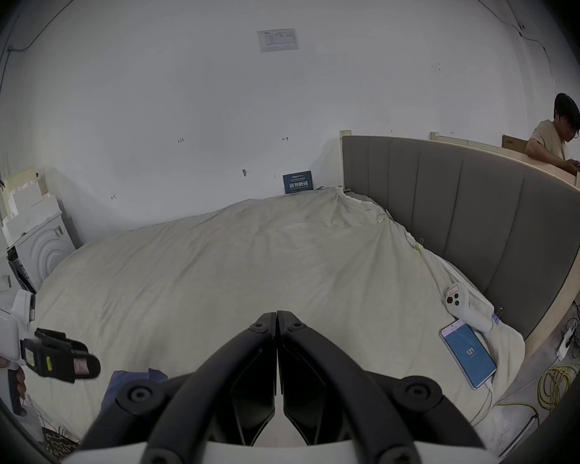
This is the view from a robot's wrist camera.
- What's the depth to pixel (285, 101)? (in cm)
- 95.6 cm
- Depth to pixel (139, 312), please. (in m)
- 0.416 m
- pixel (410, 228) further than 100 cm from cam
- Nope
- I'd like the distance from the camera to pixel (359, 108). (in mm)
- 1025 mm
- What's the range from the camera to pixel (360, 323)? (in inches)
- 13.8 in
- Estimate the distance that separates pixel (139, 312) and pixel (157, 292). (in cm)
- 9.0 cm
